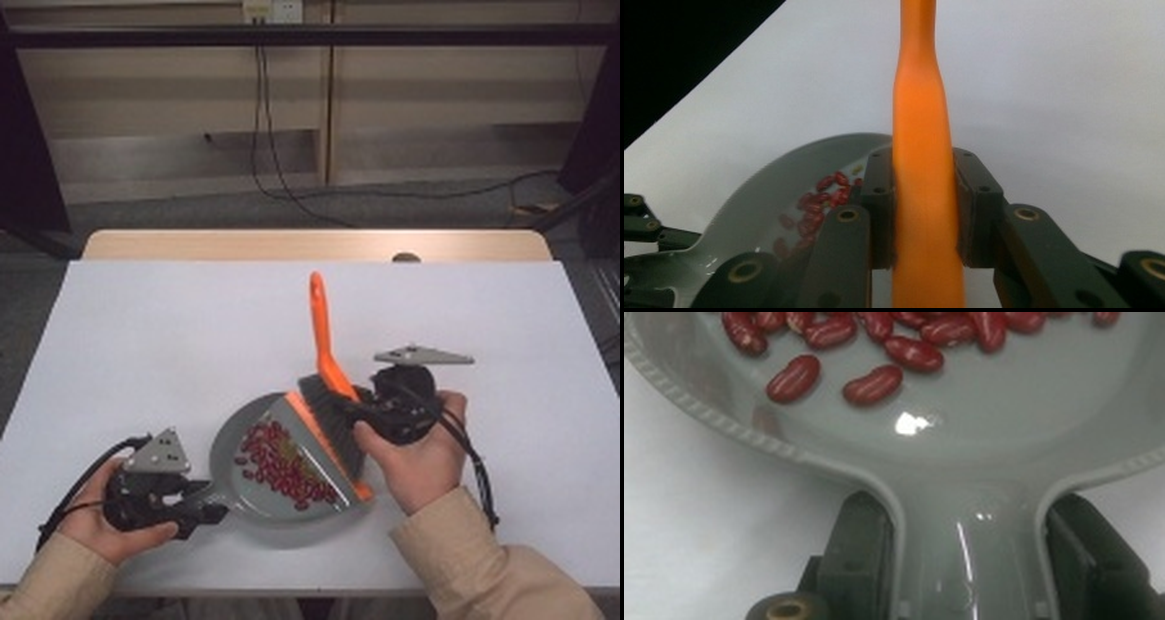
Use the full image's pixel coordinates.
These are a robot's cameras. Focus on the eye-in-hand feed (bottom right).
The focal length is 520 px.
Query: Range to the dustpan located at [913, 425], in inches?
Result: 5 inches
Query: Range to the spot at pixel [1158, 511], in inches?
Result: 5 inches
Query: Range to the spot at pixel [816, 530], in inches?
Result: 5 inches
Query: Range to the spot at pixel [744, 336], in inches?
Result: 5 inches
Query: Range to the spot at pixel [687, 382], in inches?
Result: 4 inches
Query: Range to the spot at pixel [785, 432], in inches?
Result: 4 inches
